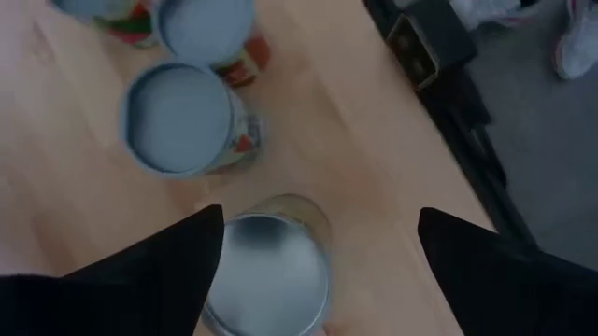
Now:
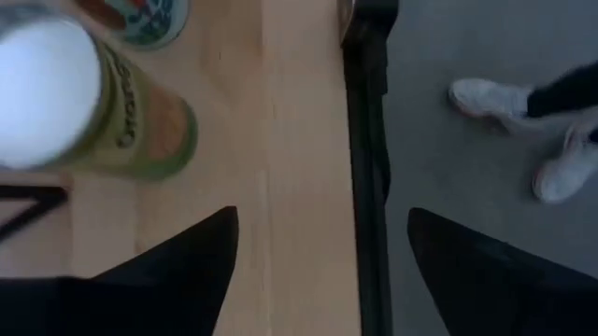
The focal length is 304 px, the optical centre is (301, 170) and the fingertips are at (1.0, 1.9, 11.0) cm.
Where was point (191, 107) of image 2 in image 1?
[308, 198]
